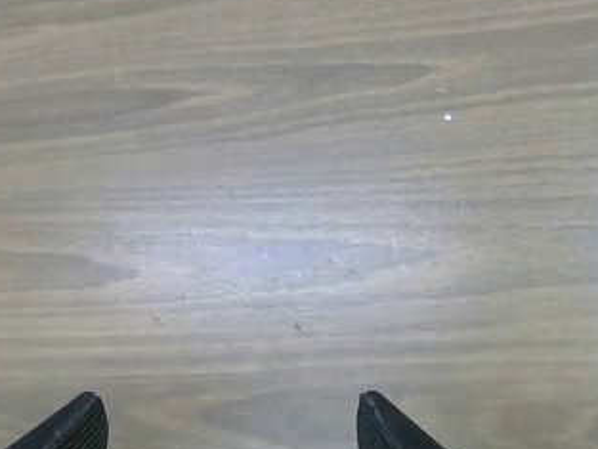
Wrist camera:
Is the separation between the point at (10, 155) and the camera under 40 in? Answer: yes
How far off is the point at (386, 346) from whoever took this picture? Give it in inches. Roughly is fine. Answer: It's roughly 12 in from the lens.
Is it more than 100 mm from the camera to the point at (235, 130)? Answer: yes
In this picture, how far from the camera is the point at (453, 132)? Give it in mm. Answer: I'd say 302 mm.
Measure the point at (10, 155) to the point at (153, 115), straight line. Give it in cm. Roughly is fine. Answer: Just about 8 cm.
